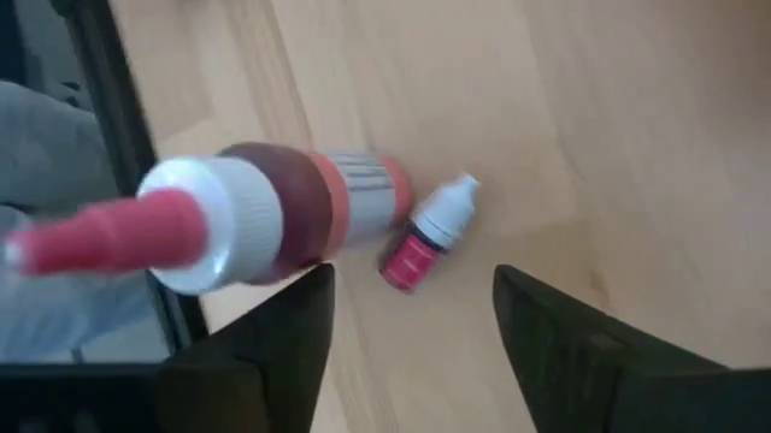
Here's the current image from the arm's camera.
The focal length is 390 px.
<question>Quick one: is the tiny red-labelled bottle at [431, 232] under 0.04 meters wide? Yes or no?</question>
<answer>Yes.</answer>
<question>How far does the camera sit from the larger red bottle at [239, 215]? Tell me briefly.</question>
<answer>0.074 meters, roughly.</answer>
<question>From the image, estimate how long the tiny red-labelled bottle at [431, 232] really is. Tell me briefly.</question>
<answer>Around 0.050 meters long.</answer>
